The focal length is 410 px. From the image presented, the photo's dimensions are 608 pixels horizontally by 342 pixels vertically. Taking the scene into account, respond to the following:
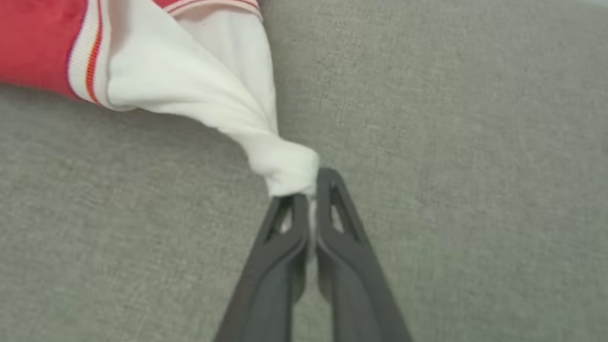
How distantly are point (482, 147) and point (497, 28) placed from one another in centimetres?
10.1

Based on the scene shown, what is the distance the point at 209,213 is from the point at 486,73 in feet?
0.56

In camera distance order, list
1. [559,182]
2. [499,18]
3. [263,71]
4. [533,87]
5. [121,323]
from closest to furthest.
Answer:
[121,323] < [263,71] < [559,182] < [533,87] < [499,18]

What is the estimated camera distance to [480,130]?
20.3 centimetres

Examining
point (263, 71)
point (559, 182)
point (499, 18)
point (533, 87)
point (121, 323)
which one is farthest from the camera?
point (499, 18)

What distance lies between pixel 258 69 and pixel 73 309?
0.12 metres

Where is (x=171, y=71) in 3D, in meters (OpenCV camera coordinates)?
(-0.046, -0.035, 0.138)

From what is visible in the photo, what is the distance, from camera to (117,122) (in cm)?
18.8

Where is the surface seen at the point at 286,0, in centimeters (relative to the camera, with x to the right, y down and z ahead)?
(-1.1, -10.5, 24.4)

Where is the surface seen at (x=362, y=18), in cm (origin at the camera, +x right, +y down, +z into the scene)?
(3.5, -9.3, 24.2)

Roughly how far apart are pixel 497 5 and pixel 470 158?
0.14m

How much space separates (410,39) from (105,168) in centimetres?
17.9

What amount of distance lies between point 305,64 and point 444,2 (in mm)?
114

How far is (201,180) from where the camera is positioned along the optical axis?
0.18 m

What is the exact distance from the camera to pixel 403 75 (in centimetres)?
21.8

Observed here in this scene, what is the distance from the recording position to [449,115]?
0.678 feet

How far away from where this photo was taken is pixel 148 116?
0.19m

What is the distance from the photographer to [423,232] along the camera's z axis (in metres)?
0.17

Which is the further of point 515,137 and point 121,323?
point 515,137

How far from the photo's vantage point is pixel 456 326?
156 millimetres

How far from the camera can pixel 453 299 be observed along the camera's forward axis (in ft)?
0.53

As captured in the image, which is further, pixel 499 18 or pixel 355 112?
pixel 499 18

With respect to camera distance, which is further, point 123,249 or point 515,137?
point 515,137
